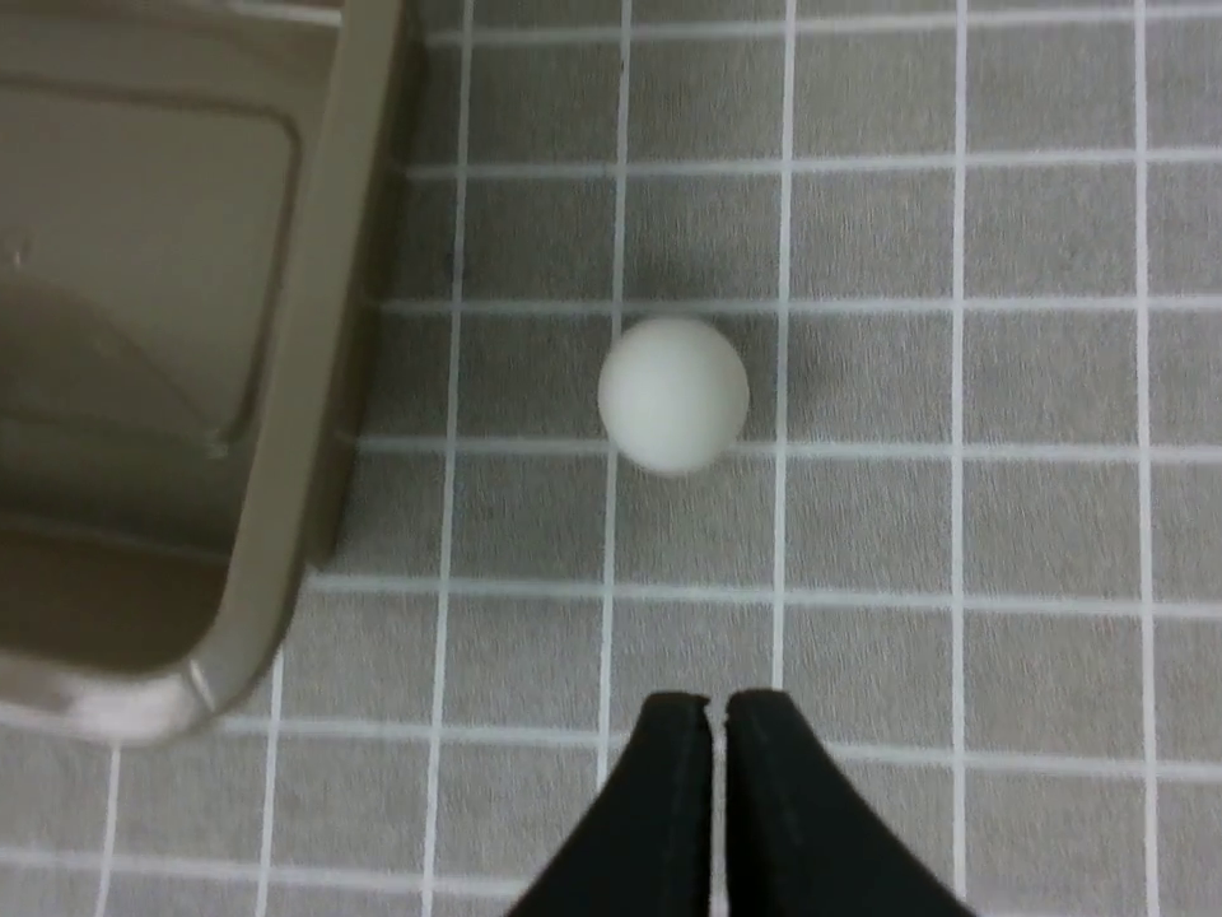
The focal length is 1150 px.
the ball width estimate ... 1.6 inches
